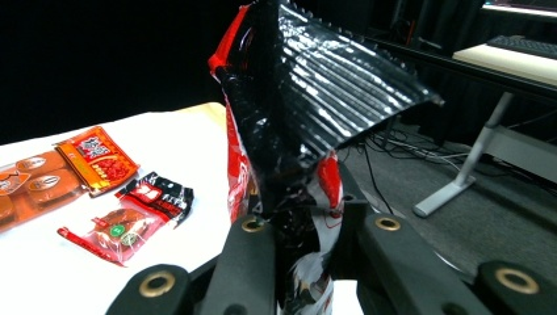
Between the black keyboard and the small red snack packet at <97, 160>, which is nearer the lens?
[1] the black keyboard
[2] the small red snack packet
2

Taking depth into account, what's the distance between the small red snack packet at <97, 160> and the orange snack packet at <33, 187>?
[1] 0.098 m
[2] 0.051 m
1

